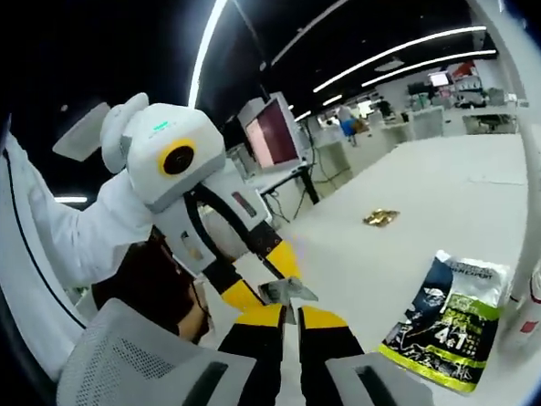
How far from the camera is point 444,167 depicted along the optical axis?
382 millimetres

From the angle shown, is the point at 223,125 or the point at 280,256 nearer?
the point at 280,256

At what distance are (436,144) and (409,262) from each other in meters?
0.746

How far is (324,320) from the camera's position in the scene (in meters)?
0.079

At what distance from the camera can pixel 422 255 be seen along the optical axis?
0.662 feet

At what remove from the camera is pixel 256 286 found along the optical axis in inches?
13.64

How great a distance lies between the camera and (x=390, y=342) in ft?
0.405

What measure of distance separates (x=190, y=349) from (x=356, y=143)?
290.4 cm

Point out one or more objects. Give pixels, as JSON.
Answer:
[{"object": "sachet", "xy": [447, 321]}]

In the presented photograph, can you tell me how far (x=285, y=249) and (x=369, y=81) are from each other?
5.511 metres

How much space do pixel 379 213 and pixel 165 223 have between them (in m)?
0.388

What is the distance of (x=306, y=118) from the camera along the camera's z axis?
514.8cm

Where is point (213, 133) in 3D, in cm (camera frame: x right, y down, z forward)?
(-4.0, -4.7, 12.2)

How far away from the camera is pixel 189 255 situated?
135mm

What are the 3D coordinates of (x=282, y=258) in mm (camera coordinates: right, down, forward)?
(9, 43, 145)

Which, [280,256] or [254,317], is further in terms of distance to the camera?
[280,256]

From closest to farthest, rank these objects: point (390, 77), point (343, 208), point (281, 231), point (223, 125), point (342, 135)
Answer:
point (343, 208) → point (281, 231) → point (223, 125) → point (342, 135) → point (390, 77)

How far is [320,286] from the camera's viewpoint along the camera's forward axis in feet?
0.876
